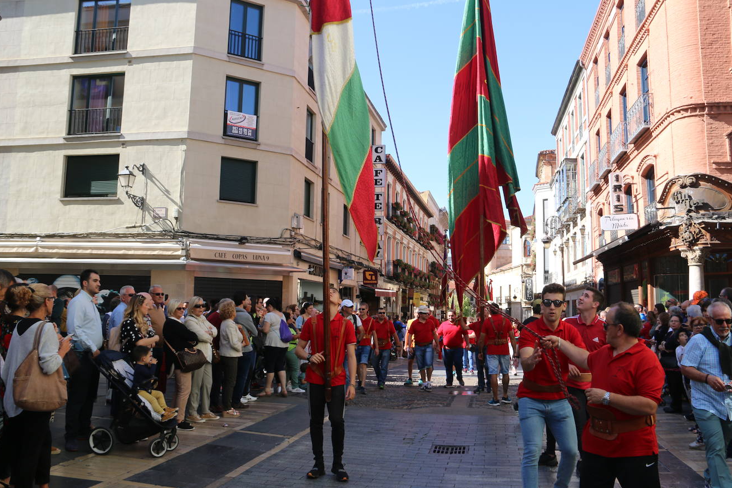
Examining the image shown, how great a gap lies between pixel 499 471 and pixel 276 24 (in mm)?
18373

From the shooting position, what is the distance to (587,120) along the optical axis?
2862 centimetres

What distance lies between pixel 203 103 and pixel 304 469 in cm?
1560

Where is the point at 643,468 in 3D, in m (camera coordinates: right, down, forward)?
(1.65, 1.34, 3.46)

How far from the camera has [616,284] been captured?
74.4 ft

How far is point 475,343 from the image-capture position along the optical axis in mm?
12209

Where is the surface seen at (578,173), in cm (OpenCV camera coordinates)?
(1137, -374, 3105)

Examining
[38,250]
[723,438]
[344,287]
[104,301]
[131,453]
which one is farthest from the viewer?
[344,287]

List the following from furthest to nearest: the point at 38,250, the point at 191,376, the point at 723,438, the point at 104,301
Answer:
1. the point at 38,250
2. the point at 104,301
3. the point at 191,376
4. the point at 723,438

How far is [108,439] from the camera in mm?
6363

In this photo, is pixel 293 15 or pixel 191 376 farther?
pixel 293 15

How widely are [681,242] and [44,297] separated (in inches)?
613

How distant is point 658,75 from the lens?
1782cm

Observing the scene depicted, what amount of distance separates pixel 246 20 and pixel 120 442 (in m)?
17.3

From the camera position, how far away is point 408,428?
331 inches

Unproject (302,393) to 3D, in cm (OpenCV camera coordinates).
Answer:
(-129, 302, 1173)

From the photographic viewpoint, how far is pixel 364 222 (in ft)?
18.0

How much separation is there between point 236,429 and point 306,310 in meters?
5.04

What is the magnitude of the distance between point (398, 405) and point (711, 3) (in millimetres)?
14643

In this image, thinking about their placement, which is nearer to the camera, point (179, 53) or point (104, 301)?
point (104, 301)

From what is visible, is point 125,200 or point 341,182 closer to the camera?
point 341,182

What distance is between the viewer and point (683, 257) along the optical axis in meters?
16.5

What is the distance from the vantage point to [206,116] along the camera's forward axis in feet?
63.0
